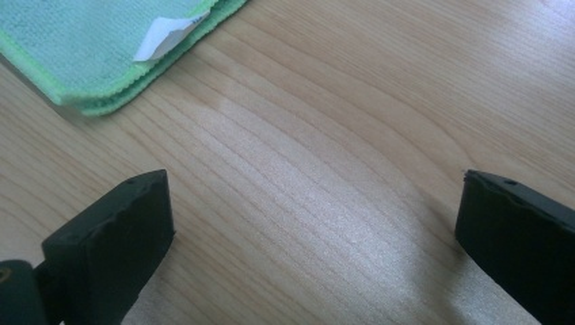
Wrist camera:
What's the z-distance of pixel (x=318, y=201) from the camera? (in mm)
105 mm.
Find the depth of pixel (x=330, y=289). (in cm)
9.3 cm.
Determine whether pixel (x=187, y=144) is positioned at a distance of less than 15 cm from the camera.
Yes.
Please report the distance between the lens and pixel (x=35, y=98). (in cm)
12.5 cm.
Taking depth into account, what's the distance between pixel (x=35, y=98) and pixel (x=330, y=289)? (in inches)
5.6 in.
